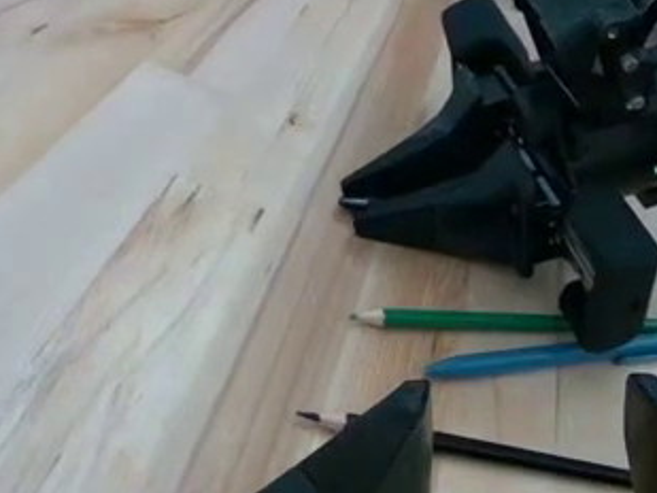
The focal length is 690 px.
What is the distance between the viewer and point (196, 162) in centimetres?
31.4

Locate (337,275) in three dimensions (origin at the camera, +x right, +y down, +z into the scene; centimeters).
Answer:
(0.4, 1.2, 28.7)

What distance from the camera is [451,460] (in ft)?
0.769

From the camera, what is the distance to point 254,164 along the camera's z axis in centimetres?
32.3

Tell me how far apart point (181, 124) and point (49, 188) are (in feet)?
0.231

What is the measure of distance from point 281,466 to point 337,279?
8.8 cm

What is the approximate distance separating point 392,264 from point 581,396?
0.098 metres

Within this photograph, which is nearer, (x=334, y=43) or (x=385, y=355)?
(x=385, y=355)

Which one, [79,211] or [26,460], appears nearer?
[26,460]

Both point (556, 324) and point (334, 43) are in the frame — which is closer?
point (556, 324)

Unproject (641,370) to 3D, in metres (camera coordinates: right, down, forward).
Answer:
(0.141, 0.056, 0.292)

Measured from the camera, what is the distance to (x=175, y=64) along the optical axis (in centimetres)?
36.3

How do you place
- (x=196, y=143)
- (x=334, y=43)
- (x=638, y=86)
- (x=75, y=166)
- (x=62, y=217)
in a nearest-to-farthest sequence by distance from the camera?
(x=638, y=86) < (x=62, y=217) < (x=75, y=166) < (x=196, y=143) < (x=334, y=43)

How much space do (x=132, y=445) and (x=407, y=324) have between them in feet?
0.356

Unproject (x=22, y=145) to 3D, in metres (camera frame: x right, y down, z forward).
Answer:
(-0.115, -0.038, 0.294)

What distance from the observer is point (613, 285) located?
235mm

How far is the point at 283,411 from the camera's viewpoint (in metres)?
0.234

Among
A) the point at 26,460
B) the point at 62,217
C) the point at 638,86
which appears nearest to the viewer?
the point at 26,460

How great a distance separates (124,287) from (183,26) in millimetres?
189

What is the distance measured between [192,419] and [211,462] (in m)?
0.016

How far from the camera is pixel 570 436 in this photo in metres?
0.254

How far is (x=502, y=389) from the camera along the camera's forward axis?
263mm

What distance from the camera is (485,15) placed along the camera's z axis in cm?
33.8
